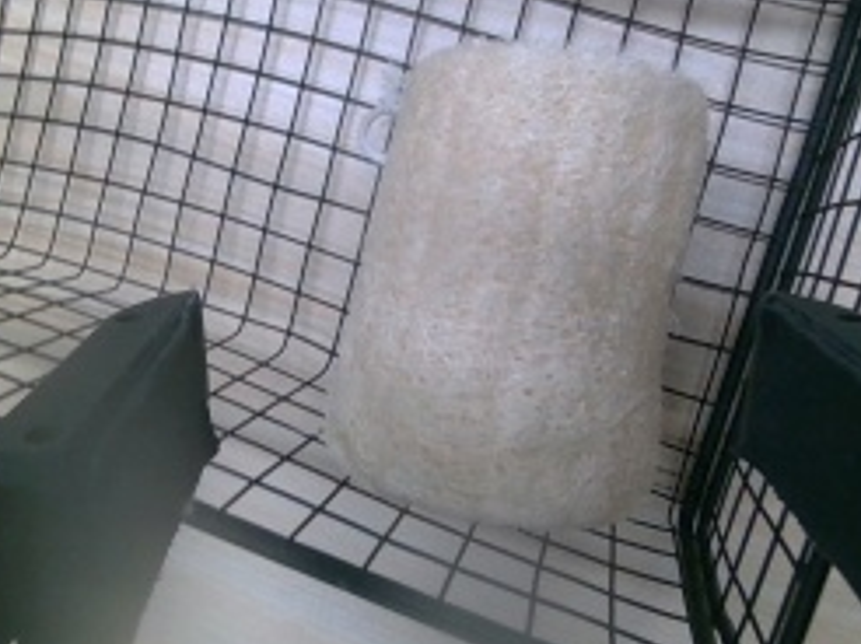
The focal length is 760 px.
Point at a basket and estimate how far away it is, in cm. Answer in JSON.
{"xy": [36, 78], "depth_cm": 22.2}
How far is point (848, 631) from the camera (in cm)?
16.9
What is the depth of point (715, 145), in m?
0.17
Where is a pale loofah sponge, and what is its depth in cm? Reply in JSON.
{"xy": [495, 404], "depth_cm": 12.1}
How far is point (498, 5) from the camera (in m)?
0.18
